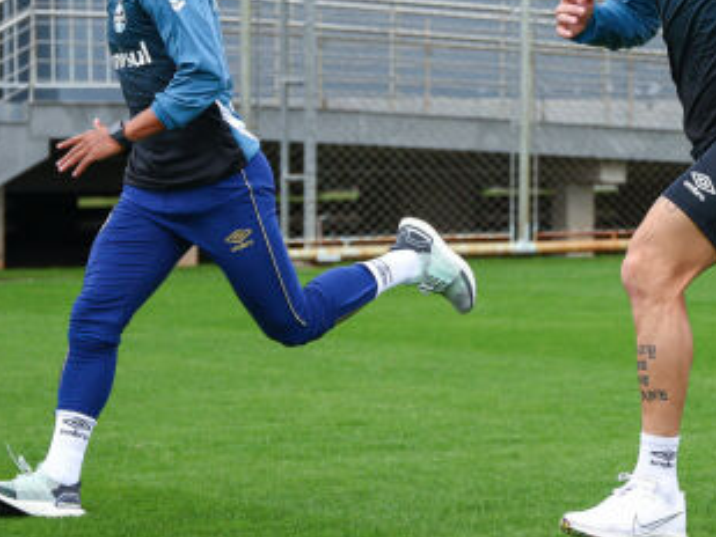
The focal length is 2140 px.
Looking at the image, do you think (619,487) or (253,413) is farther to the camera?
(253,413)

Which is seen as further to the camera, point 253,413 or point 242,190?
point 253,413

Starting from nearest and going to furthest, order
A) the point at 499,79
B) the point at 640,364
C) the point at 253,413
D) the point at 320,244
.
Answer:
the point at 640,364, the point at 253,413, the point at 320,244, the point at 499,79

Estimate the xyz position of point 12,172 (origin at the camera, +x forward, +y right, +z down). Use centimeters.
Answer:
(1814, -288, -81)

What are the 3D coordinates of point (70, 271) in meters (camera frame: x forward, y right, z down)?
(17.81, -2.35, 0.02)

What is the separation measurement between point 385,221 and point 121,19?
570 inches

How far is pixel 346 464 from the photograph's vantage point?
23.2ft

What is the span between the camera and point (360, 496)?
6.44 metres

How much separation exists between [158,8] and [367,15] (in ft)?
69.1

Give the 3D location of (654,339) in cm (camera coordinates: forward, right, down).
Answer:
(549, 76, 18)

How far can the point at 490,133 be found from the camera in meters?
18.9

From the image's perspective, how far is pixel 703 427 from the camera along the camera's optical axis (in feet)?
25.3

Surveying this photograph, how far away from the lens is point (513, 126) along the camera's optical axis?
18801 mm

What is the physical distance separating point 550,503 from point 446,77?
1899 cm

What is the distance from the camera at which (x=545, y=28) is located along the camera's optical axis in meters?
24.5

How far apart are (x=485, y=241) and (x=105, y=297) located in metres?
11.9

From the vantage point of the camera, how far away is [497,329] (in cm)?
1165

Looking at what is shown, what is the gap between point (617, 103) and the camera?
2399 centimetres

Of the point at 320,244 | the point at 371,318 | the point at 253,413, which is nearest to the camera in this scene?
the point at 253,413

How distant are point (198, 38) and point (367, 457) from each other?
5.39ft

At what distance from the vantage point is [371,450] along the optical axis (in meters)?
7.39

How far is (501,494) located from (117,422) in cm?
231

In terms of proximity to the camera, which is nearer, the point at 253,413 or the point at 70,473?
the point at 70,473
